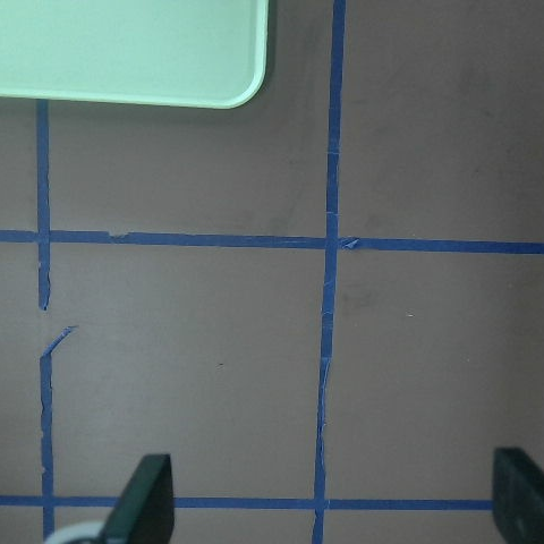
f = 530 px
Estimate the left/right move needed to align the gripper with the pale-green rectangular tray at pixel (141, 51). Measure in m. Something like 0.136 m left.
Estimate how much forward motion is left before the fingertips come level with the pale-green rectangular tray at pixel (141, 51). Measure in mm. It's 288 mm.
